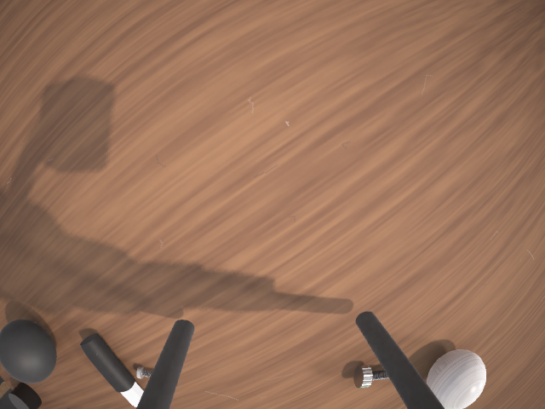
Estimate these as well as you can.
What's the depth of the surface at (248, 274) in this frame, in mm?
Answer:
127 millimeters.
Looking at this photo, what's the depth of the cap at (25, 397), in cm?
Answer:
11.8 centimeters.
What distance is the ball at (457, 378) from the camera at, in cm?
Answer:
11.4 centimeters.
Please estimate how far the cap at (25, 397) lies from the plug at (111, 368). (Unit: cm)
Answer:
13.1 centimeters.
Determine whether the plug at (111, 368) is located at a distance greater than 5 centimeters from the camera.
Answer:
Yes.
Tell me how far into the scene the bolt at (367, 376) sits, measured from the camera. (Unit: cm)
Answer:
12.9 centimeters.
